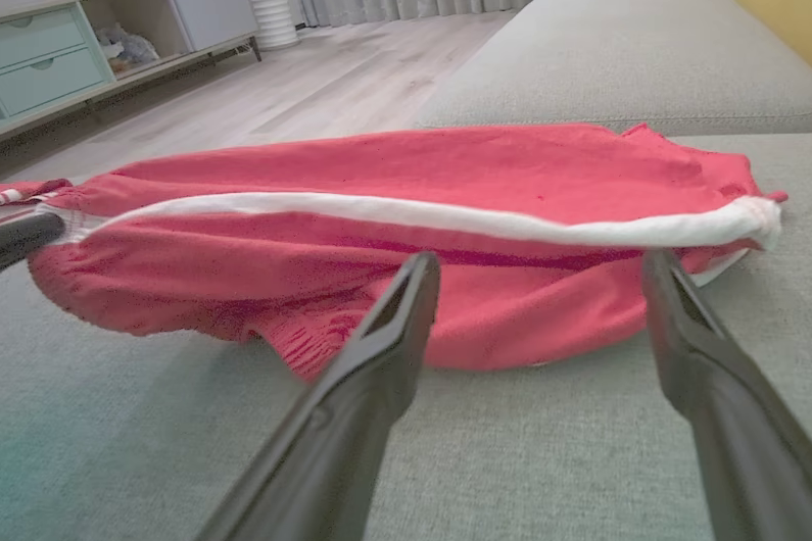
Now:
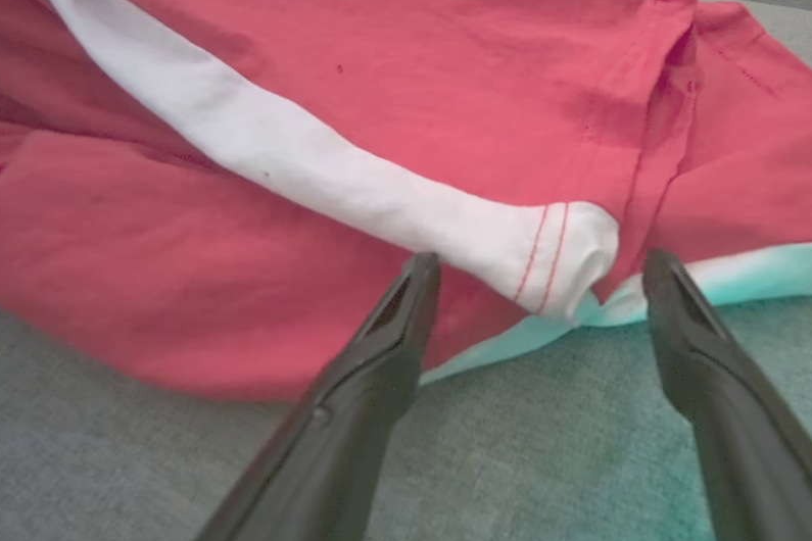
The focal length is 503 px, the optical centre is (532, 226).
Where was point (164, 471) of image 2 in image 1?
[188, 478]
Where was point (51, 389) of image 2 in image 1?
[98, 466]
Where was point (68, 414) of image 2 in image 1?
[115, 474]
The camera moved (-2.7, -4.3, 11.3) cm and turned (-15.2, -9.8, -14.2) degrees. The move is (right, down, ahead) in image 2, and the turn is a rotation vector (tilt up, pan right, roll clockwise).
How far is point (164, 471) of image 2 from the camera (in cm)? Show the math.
In image 1: (188, 478)
Lens distortion: too large to triangulate
Estimated depth: about 10.8 cm
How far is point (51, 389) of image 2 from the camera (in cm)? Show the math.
In image 1: (98, 466)
Lens distortion: too large to triangulate
Estimated depth: about 12.1 cm
